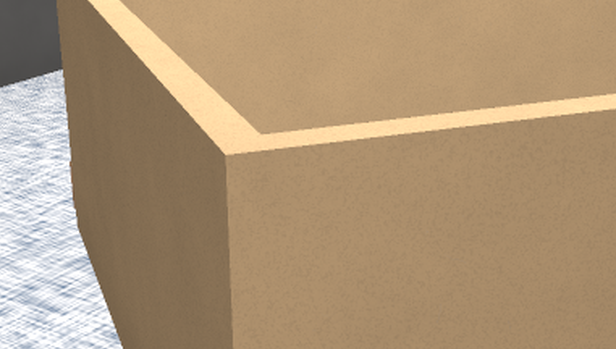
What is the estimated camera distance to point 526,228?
306mm

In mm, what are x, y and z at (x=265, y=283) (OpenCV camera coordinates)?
(-11, 29, 285)

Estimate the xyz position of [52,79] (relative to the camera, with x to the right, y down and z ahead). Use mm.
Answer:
(-255, -95, 1058)

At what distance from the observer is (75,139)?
2.062ft

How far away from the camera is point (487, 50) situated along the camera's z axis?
72.6cm

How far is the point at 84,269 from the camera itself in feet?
2.033

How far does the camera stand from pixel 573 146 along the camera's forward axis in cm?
30.3

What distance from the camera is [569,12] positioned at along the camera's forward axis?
738 mm

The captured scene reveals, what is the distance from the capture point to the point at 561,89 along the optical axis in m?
0.754

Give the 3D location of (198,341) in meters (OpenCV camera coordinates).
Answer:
(-0.035, 0.053, 0.335)

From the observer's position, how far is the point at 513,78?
0.739 metres

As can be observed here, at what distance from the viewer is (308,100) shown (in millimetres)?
695
